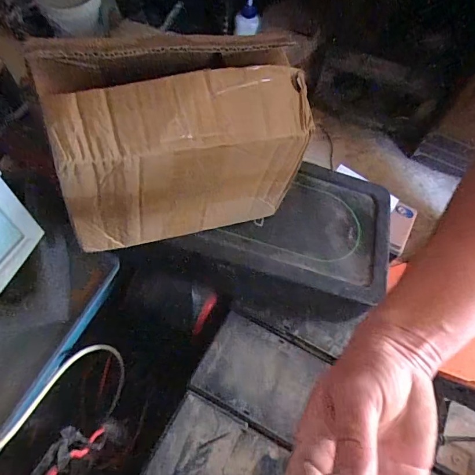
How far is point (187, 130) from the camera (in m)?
0.302
